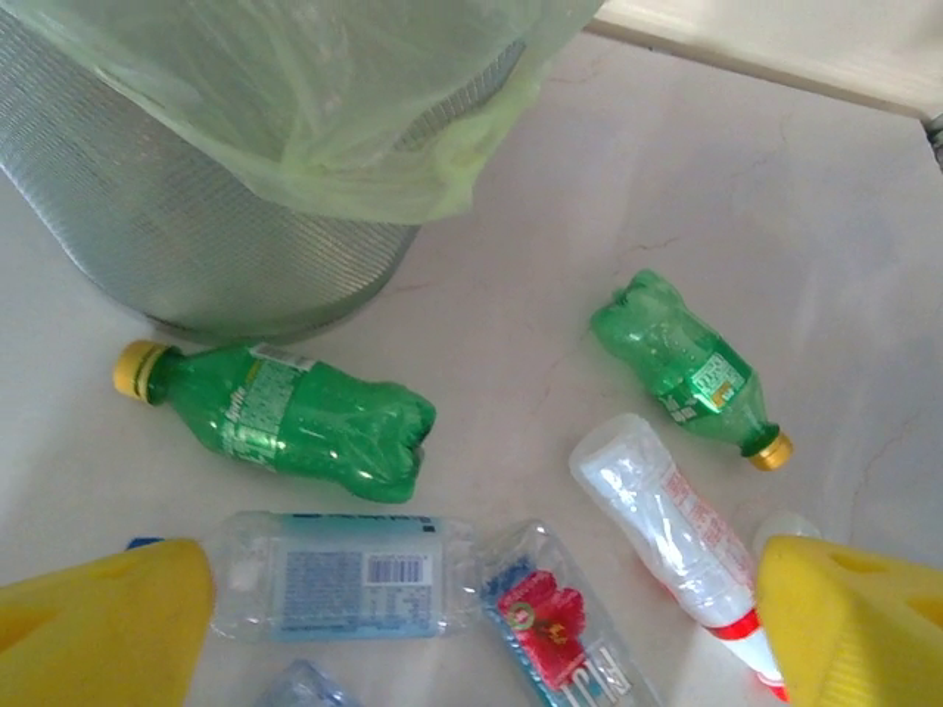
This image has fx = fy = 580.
[request] For a robot that picked up the flower-label bottle located at column 560, row 635, which way would it carry it to reach the green yellow-capped bottle located at column 282, row 420, left or right in the frame?
[reply] left
[request] The green yellow-capped bottle located at column 282, row 420 is the goal: which vertical direction on screen gets the flower-label bottle located at column 560, row 635 there?
[reply] up
[request] In the wrist camera's frame, what's the left/right, up/down and forward/back translation from the bin located at column 193, row 221 to the blue-label bottle located at column 332, row 576? In m, please. Roughly is fine. Positive means left and up and forward.
[reply] -0.04, -0.15, 0.06
